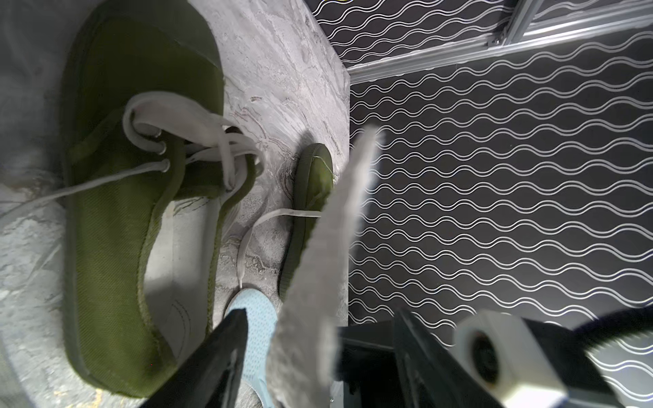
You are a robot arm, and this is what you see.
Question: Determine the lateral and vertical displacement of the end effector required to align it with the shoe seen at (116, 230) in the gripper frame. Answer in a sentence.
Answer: Slide 0.123 m left and 0.008 m up.

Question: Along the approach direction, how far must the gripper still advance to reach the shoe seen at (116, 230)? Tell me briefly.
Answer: 0.051 m from the fingertips.

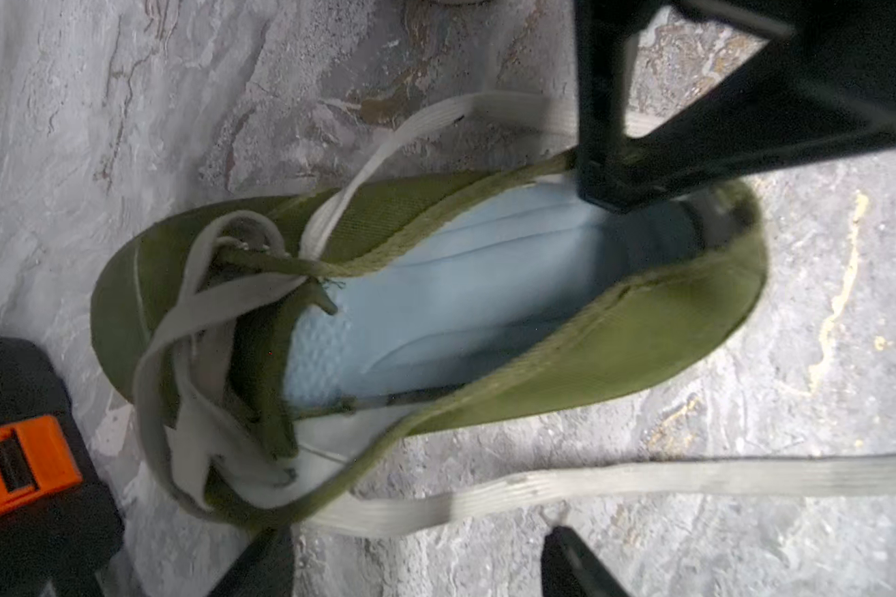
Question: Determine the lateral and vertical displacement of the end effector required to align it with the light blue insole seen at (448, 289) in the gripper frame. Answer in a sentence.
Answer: Slide 0.011 m right and 0.009 m up.

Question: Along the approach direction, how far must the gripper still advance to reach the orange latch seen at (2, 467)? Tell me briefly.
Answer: 0.091 m from the fingertips.

